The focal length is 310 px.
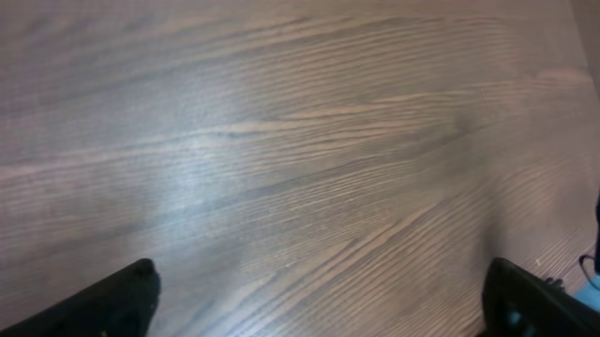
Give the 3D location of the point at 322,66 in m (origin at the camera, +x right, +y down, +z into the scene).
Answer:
(0.027, -0.129, 0.383)

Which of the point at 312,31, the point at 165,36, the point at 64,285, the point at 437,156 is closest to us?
the point at 64,285

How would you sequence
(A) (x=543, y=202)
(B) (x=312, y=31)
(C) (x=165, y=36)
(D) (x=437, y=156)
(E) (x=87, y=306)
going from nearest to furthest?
(E) (x=87, y=306) < (C) (x=165, y=36) < (B) (x=312, y=31) < (D) (x=437, y=156) < (A) (x=543, y=202)

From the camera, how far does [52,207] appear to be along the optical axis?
0.805ft

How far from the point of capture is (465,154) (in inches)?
18.95

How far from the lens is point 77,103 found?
0.262m

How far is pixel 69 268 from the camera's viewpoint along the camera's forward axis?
24.5cm

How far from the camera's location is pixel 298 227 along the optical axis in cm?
34.0

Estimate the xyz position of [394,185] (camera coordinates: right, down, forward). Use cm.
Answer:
(12.5, 2.2, 40.9)

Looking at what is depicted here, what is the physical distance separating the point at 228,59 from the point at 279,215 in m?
0.178

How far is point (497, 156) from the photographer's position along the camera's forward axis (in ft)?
1.698

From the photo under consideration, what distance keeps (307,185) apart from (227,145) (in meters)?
0.100

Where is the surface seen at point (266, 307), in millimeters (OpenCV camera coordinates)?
(-35, 142, 313)

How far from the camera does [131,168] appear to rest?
274 mm

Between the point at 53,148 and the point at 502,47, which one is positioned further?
the point at 502,47

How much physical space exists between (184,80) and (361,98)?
22.0cm

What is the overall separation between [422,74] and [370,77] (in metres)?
0.102

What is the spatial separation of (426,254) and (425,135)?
0.559 feet

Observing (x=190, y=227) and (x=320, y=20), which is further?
(x=320, y=20)

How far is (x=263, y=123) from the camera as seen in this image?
33.7 cm

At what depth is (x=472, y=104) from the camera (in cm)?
50.8

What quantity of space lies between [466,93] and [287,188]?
0.367 metres

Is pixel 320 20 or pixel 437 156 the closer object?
pixel 320 20
